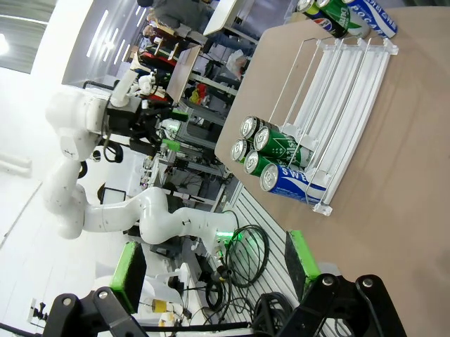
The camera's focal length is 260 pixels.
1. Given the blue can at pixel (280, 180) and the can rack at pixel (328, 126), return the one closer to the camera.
blue can
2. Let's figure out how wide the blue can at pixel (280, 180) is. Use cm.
5.0
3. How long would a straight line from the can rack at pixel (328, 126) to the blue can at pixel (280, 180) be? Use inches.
8.0
